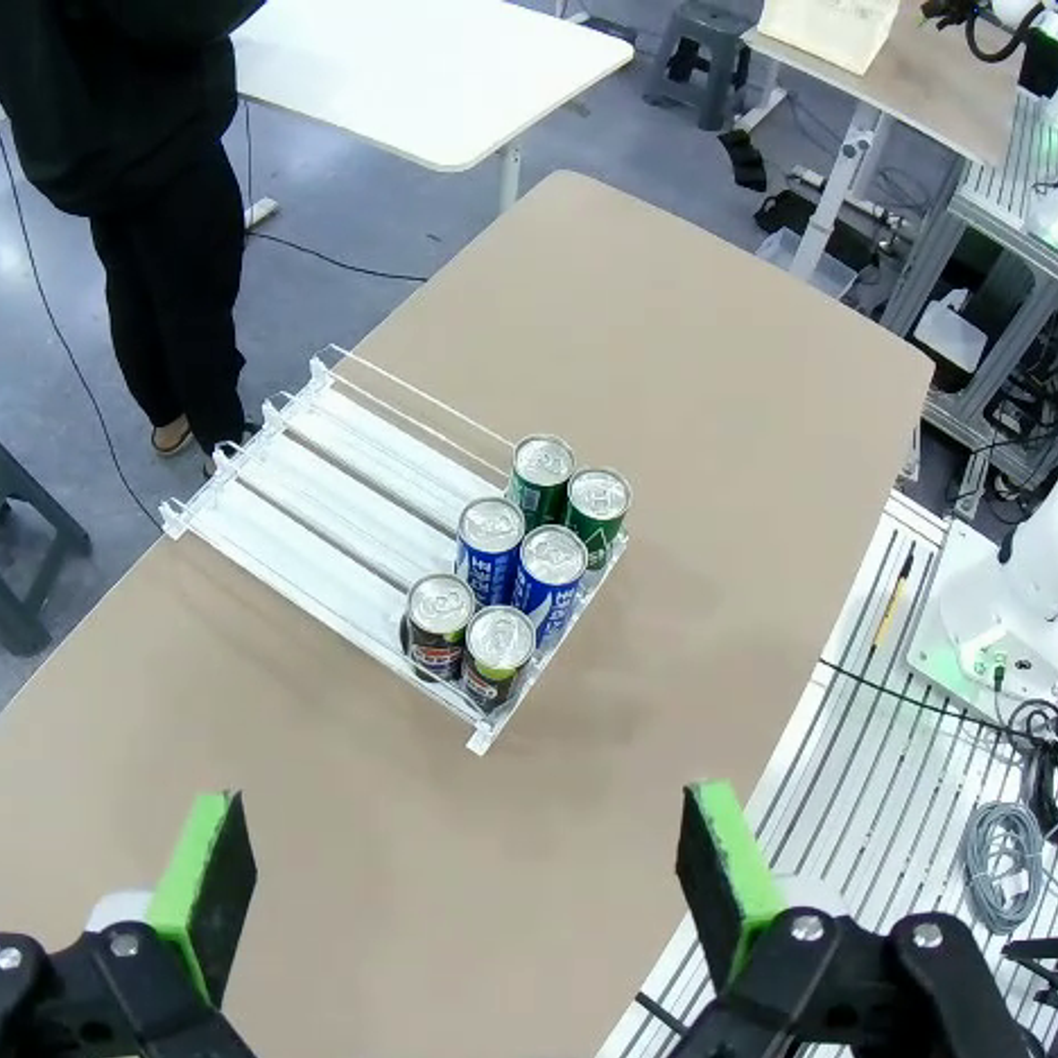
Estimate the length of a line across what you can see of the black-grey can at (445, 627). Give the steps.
Physical size ≈ 4.4 cm
Opposite edges: (408, 627), (466, 627)
Size in the image = 466 - 408 = 58 px
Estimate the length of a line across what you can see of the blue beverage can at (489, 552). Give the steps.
Physical size ≈ 4.5 cm
Opposite edges: (458, 550), (517, 554)
Size in the image = √((517 - 458)² + (554 - 550)²) = 59 px
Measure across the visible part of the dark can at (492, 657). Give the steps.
Physical size ≈ 4.3 cm
Opposite edges: (467, 645), (520, 671)
Size in the image = √((520 - 467)² + (671 - 645)²) = 59 px
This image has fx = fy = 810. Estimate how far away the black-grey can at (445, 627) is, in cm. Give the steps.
Depth = focal length · physical size / size in the image = 810 · 4.4 / 58 = 61.4 cm
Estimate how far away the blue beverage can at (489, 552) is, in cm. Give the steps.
Depth = focal length · physical size / size in the image = 810 · 4.5 / 59 = 61.8 cm
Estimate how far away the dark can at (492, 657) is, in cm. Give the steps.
Depth = focal length · physical size / size in the image = 810 · 4.3 / 59 = 59.0 cm
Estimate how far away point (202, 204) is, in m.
1.18
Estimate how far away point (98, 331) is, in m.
2.08
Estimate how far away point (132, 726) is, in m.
0.67
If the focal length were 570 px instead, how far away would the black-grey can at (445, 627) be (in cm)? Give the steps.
Depth = focal length · physical size / size in the image = 570 · 4.4 / 58 = 43.2 cm
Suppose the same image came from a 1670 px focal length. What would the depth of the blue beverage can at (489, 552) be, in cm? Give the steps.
Depth = focal length · physical size / size in the image = 1670 · 4.5 / 59 = 127.4 cm
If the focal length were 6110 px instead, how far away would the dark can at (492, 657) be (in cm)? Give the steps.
Depth = focal length · physical size / size in the image = 6110 · 4.3 / 59 = 445.3 cm
